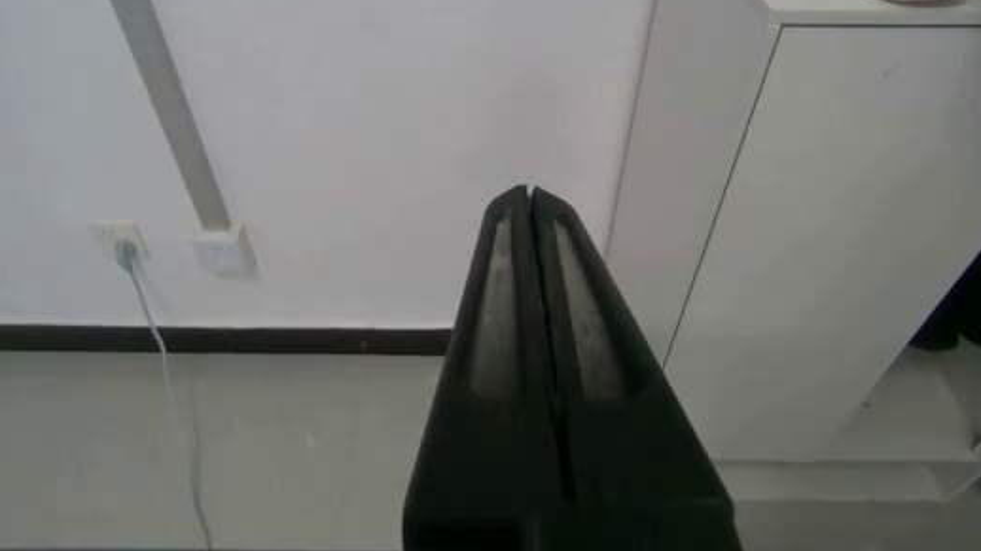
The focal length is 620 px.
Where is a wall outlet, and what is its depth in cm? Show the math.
Pixel: (222, 247)
Endpoints: (199, 260), (250, 247)
Size in pixels = √((250 − 199)² + (260 − 247)²) = 53 px
Actual size ≈ 6.6 cm
Distance = focal length × actual size / size in pixels = 620 × 6.6 / 53 = 77.2 cm
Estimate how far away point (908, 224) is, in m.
0.451
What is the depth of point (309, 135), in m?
0.662
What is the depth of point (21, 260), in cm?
77.9
